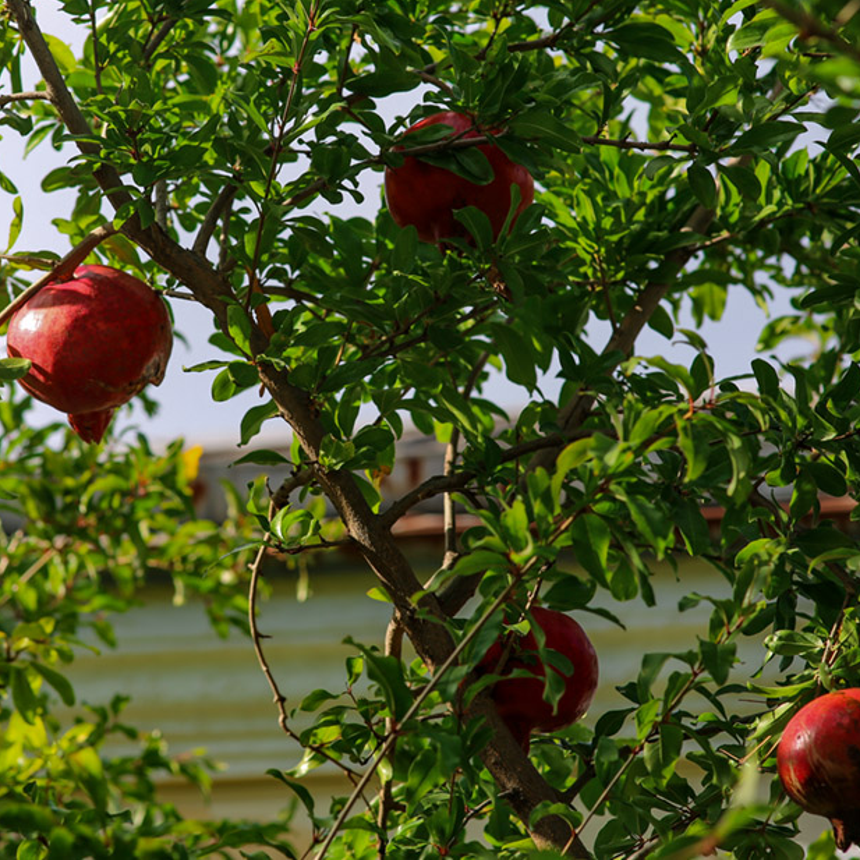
Hey, how wide's the red pomegranate at (91, 344)? [millimeters] Just the number.
Answer:
86
how far away is the red pomegranate at (91, 344) from the camera in this shot
[millimeters] Just the number.
Answer:
1075
